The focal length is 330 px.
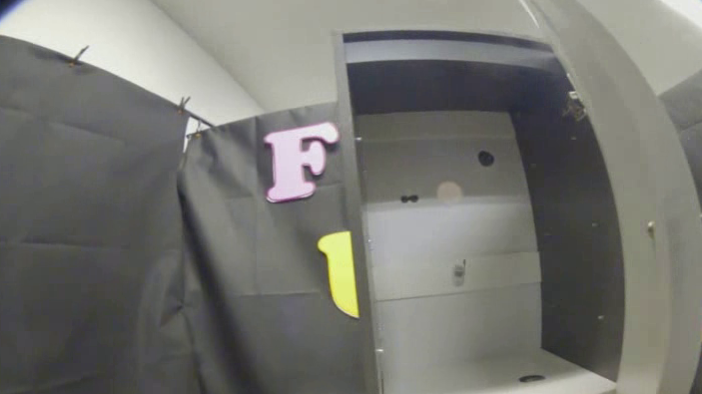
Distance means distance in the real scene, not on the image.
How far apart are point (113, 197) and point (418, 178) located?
2.842ft

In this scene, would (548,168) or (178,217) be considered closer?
(548,168)

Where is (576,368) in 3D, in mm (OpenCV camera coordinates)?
(400, 308, 373)

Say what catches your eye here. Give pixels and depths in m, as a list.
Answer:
- cabinet (472, 299): 0.567 m

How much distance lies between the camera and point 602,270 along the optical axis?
0.366m

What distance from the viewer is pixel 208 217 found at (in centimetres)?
102.7

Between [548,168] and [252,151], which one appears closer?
[548,168]

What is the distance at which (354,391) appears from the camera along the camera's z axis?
765 mm

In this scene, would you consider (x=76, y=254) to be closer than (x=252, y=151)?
Yes

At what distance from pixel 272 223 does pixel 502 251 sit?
2.372 feet

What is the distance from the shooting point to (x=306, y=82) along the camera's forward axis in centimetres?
284.2

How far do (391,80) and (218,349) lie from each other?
0.958 metres

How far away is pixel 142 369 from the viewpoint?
63.4cm

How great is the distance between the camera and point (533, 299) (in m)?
0.558

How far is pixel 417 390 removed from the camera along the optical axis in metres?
0.424

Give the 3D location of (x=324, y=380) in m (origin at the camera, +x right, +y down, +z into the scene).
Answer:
(-0.081, 0.602, 0.784)

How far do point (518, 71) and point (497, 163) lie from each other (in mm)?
256

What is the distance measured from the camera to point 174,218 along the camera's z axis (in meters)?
0.999
